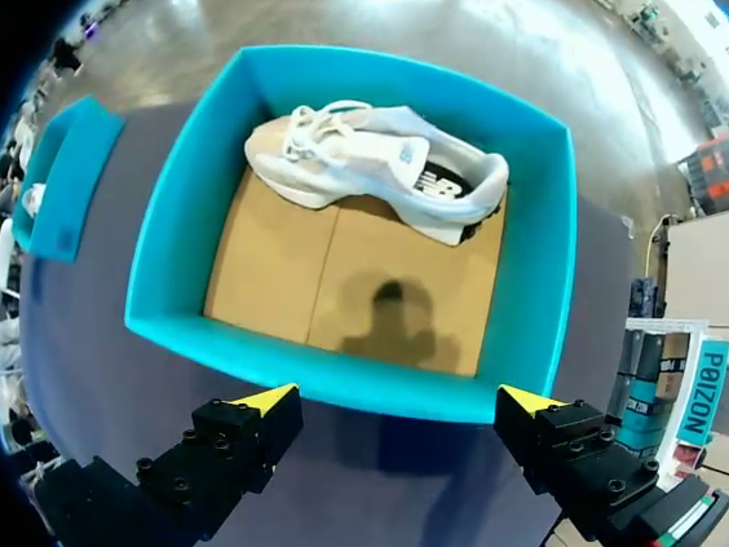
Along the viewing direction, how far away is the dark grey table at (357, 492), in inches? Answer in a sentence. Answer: The camera sees the dark grey table at (357, 492) at a depth of 11.2 in.
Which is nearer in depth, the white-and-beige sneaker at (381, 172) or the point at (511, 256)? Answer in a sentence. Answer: Of the white-and-beige sneaker at (381, 172) and the point at (511, 256), nearest the camera position is the white-and-beige sneaker at (381, 172).
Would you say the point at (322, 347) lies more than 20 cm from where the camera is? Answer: yep
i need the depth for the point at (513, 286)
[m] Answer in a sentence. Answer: Relative to the camera, the point at (513, 286) sits at a depth of 0.269 m.
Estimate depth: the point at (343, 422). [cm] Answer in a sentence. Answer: The point at (343, 422) appears at a camera distance of 29.8 cm.
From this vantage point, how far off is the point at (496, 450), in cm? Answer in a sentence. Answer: In camera coordinates, the point at (496, 450) has a depth of 29.4 cm.
